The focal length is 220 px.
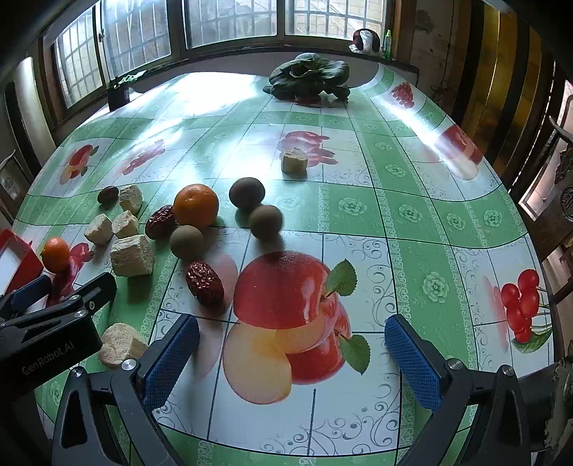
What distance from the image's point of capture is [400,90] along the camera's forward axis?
0.961ft

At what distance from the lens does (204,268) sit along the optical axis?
0.116 metres

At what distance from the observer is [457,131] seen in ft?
0.612

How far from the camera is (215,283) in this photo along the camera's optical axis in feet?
0.370

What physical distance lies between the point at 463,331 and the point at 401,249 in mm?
73

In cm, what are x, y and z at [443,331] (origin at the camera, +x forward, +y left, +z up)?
(10.6, -9.5, -4.7)

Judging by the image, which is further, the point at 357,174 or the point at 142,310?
the point at 357,174

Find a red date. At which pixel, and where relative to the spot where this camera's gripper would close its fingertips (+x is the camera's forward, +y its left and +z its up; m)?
[204, 283], offset (-0.020, 0.045, 0.021)

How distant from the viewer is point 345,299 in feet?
0.401

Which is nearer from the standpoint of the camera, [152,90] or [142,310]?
[142,310]

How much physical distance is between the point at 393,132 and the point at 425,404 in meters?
0.329

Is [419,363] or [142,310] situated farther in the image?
[142,310]

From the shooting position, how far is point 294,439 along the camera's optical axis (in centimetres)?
7.8

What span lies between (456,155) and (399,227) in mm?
162

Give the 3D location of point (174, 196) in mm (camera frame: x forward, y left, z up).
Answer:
(177, 103, 53)

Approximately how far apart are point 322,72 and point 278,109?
0.133m

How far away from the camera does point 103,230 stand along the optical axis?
13.9 centimetres

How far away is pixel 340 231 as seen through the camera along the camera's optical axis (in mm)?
152
